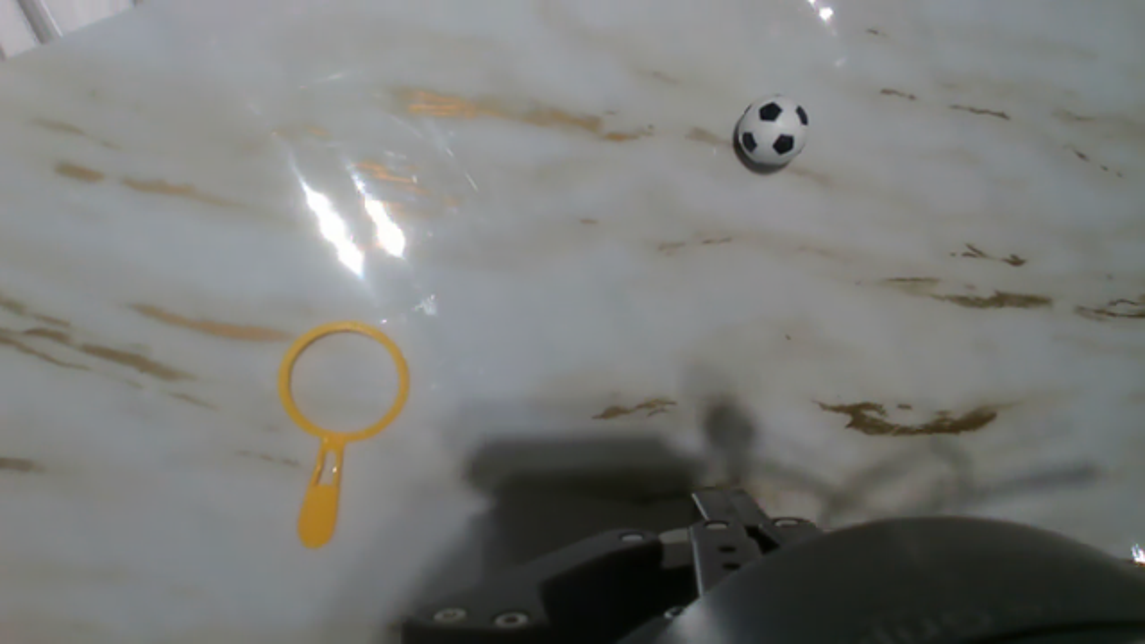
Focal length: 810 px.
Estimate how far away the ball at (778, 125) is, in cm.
40.0
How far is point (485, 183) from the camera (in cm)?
41.2
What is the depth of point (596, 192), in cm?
42.3
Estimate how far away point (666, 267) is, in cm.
43.1
